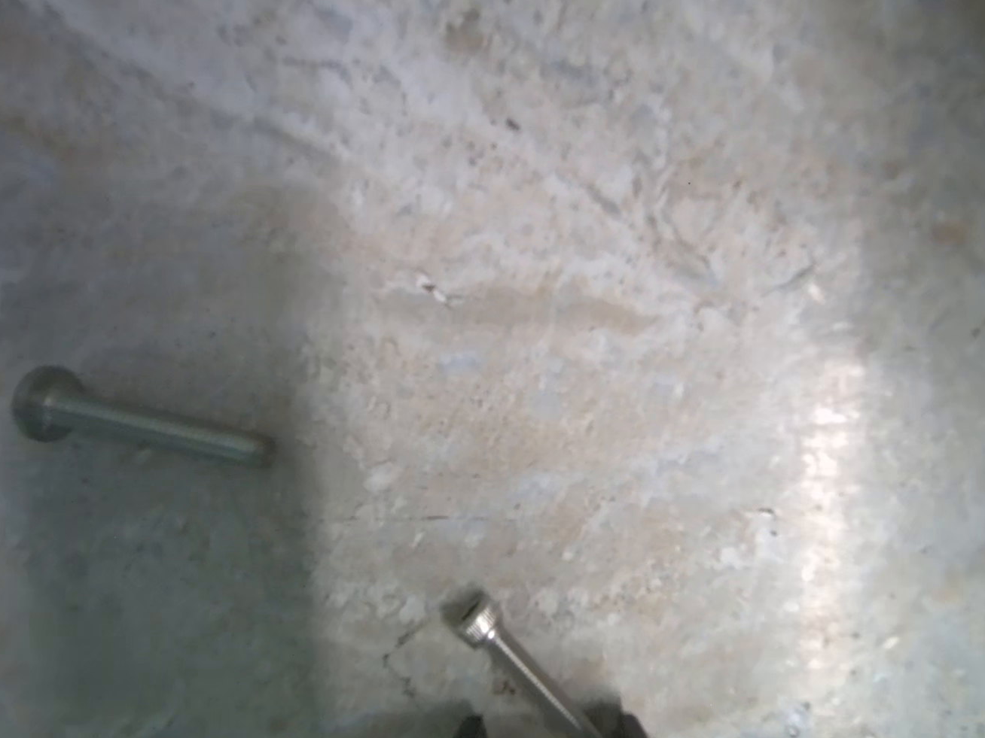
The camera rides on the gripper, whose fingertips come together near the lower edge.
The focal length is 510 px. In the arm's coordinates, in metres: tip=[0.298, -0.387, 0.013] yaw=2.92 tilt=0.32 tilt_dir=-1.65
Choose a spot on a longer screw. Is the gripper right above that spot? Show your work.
Longer screw: at (481, 630)
Where the gripper would land: (554, 723)
Offset right in the image ≈ -0.012 m
Offset up in the image ≈ 0.019 m
Image right, in the arm's axes = (cos(yaw), sin(yaw)) = (cos(2.92), sin(2.92)) = (-0.976, 0.220)
Image up, in the arm's axes = (-sin(yaw), cos(yaw)) = (-0.220, -0.976)
Move = offset right · image right + offset up · image up = -0.012 · (-0.976, 0.220) + 0.019 · (-0.220, -0.976) = (0.008, -0.021) m
Target = tip + move = (0.298, -0.387) + (0.008, -0.021) = (0.306, -0.408) m
Length of the move = √(0.008² + (-0.021)²) = 0.022 m
Lined up (within 0.02 m)? 0.022 ≥ 0.02, so no
